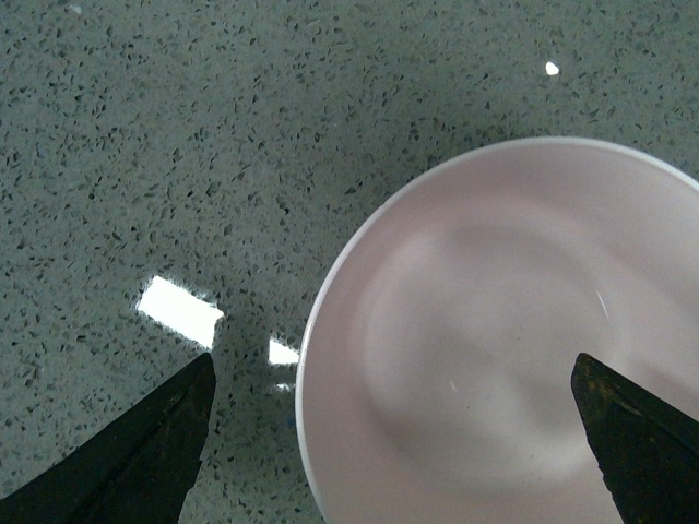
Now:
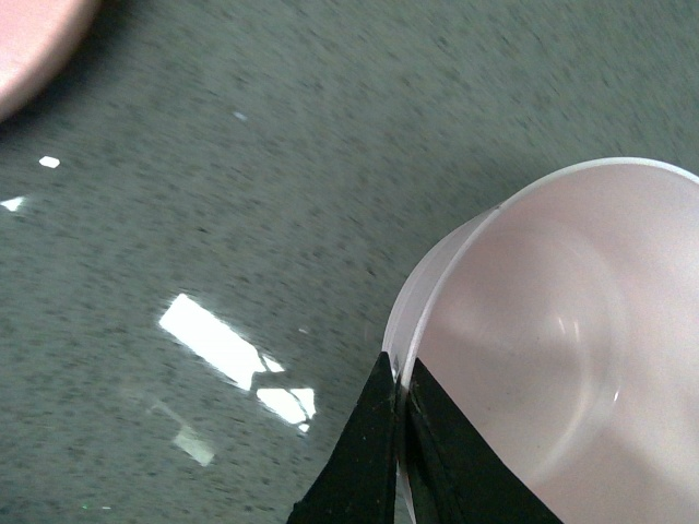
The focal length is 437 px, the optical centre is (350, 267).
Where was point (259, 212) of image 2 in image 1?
[117, 148]
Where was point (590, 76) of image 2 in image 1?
out of view
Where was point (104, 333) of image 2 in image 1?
out of view
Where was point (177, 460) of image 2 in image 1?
hidden
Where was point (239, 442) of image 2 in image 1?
hidden
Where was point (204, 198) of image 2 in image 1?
[40, 137]
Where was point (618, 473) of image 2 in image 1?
hidden
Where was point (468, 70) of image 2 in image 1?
out of view
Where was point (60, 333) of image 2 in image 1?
out of view
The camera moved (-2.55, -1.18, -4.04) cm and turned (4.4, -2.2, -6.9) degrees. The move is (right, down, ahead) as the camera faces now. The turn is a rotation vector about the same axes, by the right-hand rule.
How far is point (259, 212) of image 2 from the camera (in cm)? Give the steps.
Same point in image 1: (117, 148)
Lens distortion: small
Without the rotation = (117, 148) rotated by (-4.4, 2.2, 6.9) degrees = (156, 160)
Disparity in x = 156 - 259 = -103 px
Pixels from centre = 156 - 350 = -194 px
Depth = (focal length * move right - pixels from centre * move ahead) / disparity = (437 * (-2.55) - (-194) * (-4.04)) / (-103) = (-1114.35 - 783.76) / (-103) = -1898.11 / (-103) = 18.4 cm
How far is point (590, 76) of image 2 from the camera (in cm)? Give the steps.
Same point in image 1: out of view, so can't triangulate
Estimated depth ~ 18.8 cm
